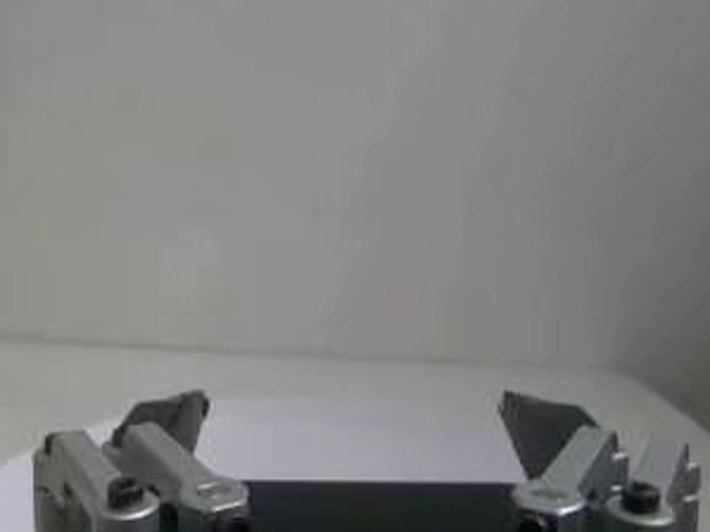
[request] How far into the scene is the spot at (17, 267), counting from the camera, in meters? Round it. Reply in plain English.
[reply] Seen from the camera, the spot at (17, 267) lies at a depth of 0.68 m.
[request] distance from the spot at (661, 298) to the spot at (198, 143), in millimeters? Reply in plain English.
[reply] The spot at (661, 298) and the spot at (198, 143) sit about 415 mm from each other.
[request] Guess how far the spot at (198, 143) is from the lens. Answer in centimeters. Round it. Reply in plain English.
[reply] Looking through the camera, the spot at (198, 143) is about 66 cm away.
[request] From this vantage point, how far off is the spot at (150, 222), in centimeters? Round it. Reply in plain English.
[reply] Seen from the camera, the spot at (150, 222) lies at a depth of 67 cm.
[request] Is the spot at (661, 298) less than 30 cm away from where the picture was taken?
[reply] No
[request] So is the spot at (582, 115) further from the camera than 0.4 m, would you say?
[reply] Yes
